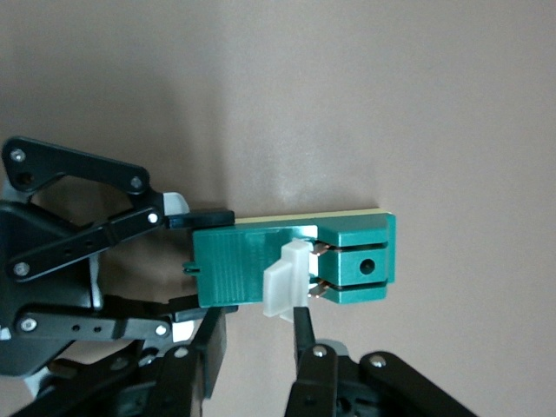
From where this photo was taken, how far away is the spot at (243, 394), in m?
0.231 metres
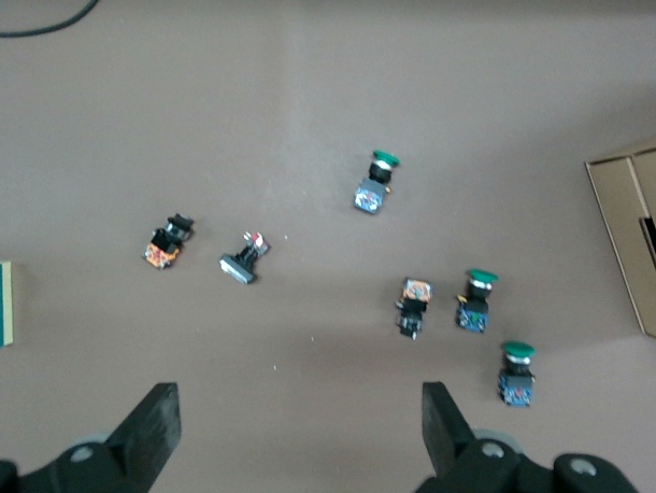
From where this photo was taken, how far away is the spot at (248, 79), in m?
0.567 metres
